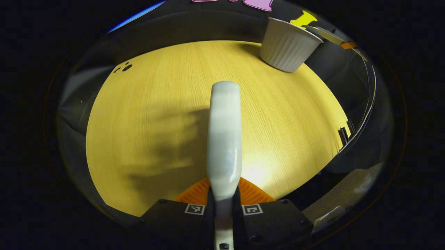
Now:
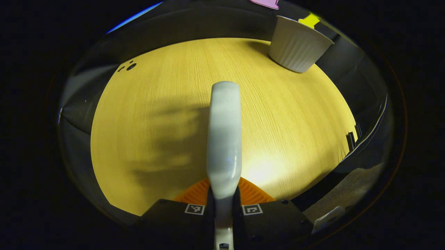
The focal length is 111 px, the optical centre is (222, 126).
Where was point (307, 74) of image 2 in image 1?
[296, 74]
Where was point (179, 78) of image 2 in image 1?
[174, 78]
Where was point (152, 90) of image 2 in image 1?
[147, 89]
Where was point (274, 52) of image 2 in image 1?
[264, 53]
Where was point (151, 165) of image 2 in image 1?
[146, 161]
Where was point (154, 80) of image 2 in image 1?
[149, 80]
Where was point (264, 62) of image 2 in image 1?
[255, 63]
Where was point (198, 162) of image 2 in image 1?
[193, 156]
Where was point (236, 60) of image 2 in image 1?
[228, 61]
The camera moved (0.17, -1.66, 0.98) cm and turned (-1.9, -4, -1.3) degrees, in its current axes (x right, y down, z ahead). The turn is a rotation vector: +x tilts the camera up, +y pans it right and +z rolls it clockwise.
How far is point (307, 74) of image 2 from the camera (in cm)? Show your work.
In image 1: (296, 74)
Lens distortion: too large to triangulate
Depth by eye: about 27.5 cm
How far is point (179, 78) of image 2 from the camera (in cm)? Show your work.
In image 1: (174, 78)
Lens distortion: too large to triangulate
Depth by eye: about 22.2 cm
